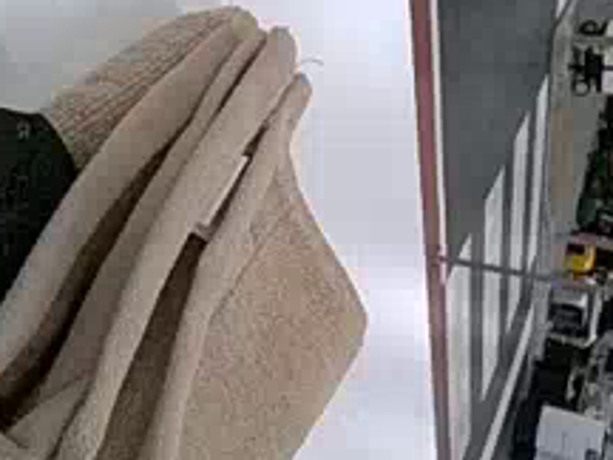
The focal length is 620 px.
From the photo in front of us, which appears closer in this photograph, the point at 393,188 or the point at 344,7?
the point at 344,7

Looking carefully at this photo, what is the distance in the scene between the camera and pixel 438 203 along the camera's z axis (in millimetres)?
3523

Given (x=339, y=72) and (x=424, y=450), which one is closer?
(x=339, y=72)

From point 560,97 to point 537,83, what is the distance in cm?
139.6

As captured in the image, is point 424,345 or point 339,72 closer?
point 339,72

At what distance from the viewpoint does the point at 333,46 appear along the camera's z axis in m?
0.362

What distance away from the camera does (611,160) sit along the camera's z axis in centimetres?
969.1

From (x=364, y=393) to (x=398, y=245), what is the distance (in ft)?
0.406

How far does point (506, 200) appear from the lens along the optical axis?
5206mm

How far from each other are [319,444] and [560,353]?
853.3cm

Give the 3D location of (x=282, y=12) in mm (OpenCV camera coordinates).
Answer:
(-13, -113, 318)

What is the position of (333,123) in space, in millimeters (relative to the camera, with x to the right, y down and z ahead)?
(16, -65, 377)

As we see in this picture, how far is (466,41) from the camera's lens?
3.512m

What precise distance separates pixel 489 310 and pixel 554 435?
3406 mm

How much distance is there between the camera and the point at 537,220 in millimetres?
6691

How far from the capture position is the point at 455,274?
4.069m

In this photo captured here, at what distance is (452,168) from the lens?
369.2 centimetres

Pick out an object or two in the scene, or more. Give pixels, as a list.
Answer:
- towel [282, 336]
